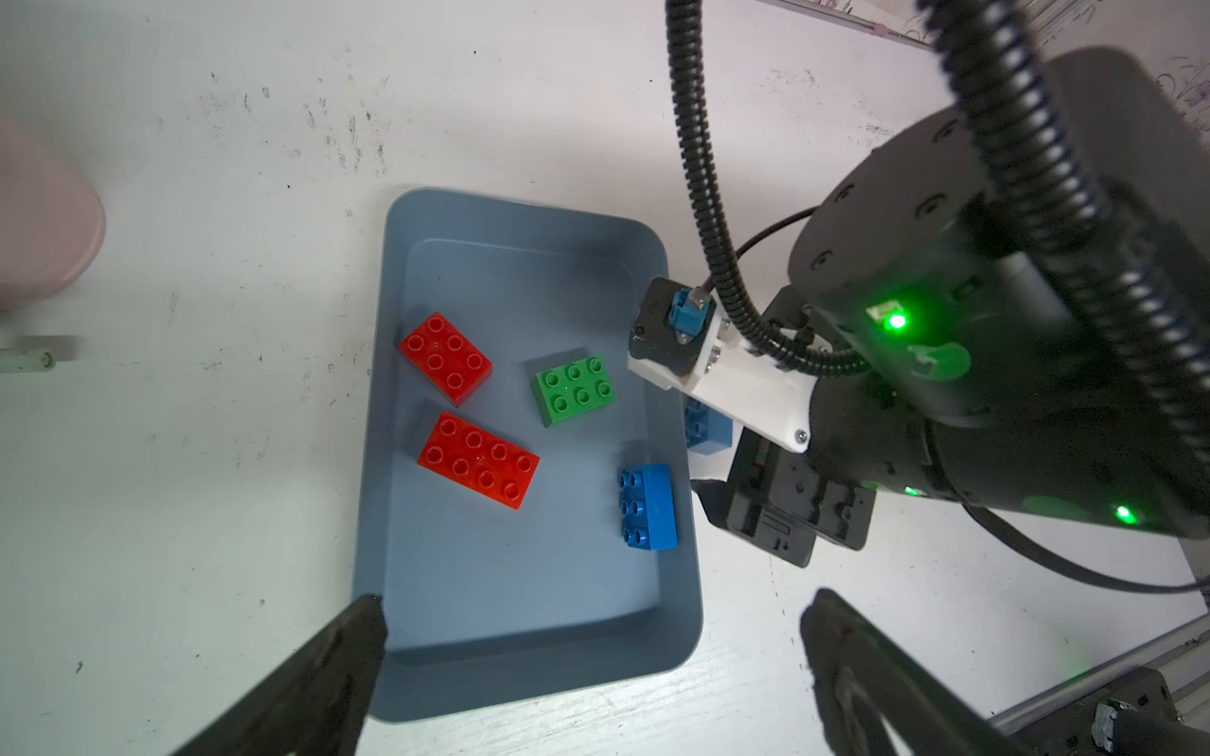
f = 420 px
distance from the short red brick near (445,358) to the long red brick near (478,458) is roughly 62 mm
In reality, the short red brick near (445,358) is 32 mm wide.
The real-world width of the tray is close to 191 mm.
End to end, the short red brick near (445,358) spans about 51 mm.
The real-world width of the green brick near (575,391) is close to 33 mm.
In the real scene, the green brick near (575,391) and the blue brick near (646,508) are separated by 82 mm, point to point.
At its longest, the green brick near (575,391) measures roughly 50 mm.
